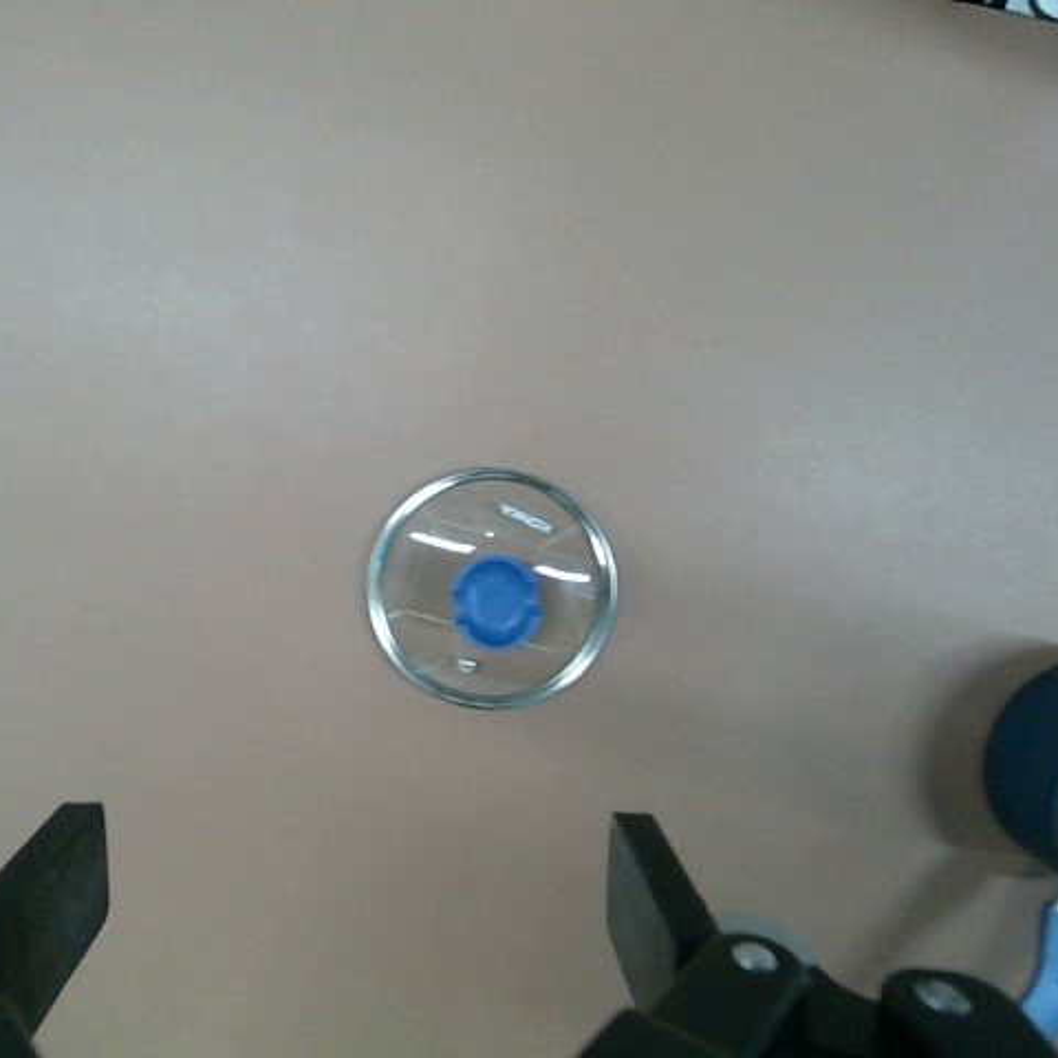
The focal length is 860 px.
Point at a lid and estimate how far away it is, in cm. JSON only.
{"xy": [492, 587], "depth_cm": 55.1}
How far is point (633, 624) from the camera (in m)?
0.61
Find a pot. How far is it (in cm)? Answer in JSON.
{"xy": [1034, 761], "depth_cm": 55.4}
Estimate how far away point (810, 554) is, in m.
0.60
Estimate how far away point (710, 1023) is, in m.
0.09
